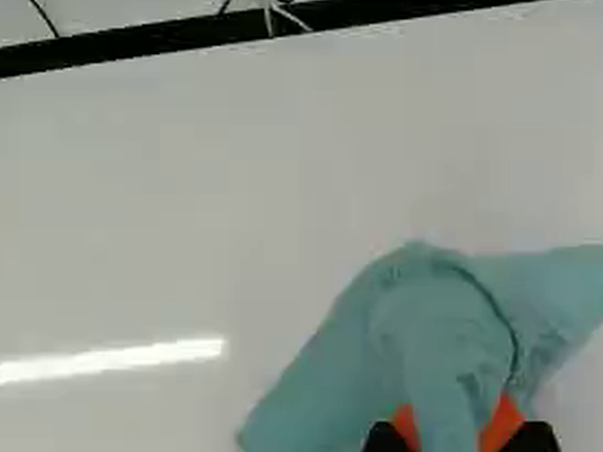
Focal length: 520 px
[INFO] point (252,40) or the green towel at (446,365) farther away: point (252,40)
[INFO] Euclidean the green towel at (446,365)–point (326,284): 192 mm
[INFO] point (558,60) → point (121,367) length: 357 mm
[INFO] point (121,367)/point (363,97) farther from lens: point (363,97)
